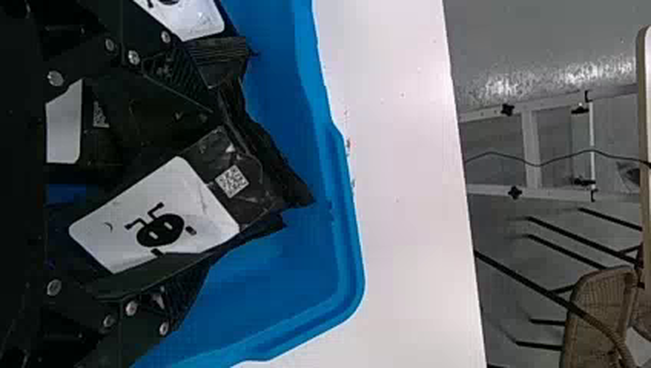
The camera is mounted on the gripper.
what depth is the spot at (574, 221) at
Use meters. 1.87
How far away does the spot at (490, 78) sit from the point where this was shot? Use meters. 1.52
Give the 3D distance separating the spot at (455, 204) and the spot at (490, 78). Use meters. 1.40
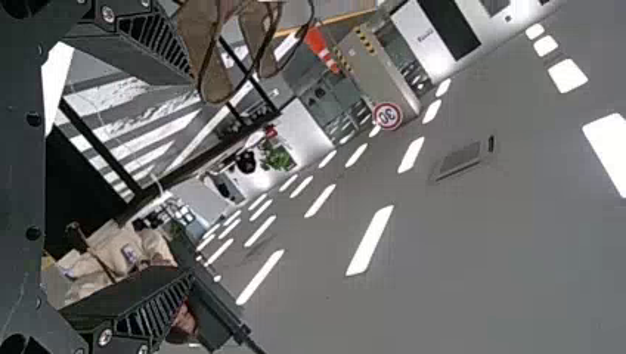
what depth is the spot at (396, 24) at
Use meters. 9.52
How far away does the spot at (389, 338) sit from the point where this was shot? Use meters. 2.40
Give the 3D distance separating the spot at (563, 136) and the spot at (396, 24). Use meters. 7.60
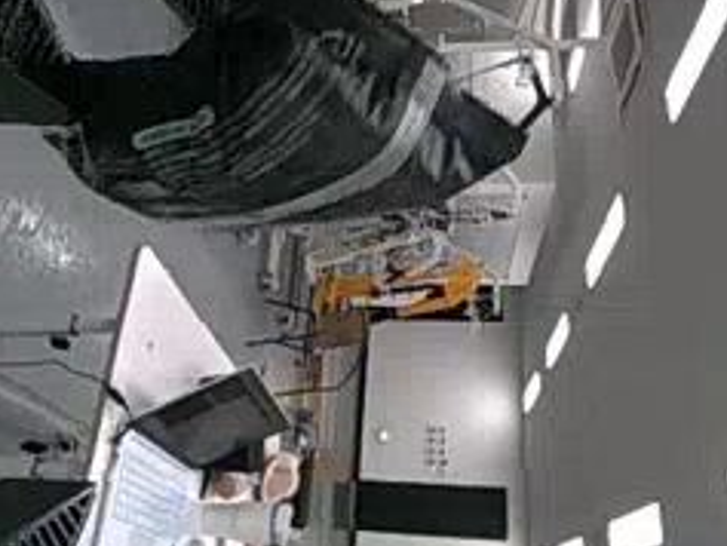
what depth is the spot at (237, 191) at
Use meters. 0.17
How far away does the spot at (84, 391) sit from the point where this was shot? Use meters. 2.33
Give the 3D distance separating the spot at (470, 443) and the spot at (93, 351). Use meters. 7.95
